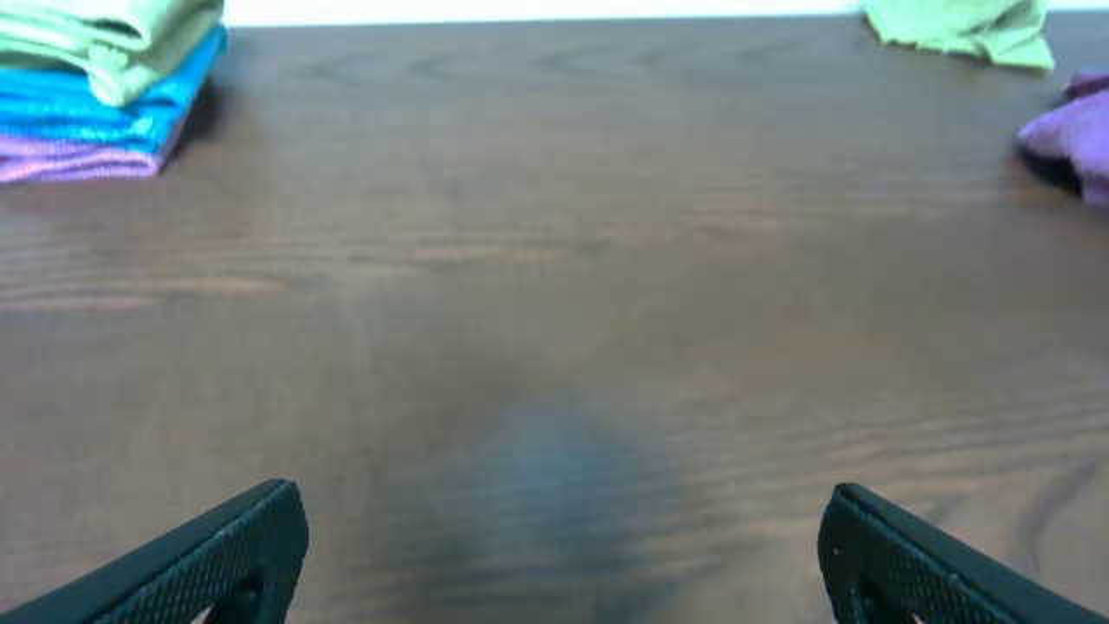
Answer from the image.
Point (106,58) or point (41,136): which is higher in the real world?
Point (106,58)
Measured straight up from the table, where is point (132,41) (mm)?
69 mm
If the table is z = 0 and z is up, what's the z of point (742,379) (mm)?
0 mm
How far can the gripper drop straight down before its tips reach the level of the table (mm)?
128 mm
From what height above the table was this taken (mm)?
221 mm
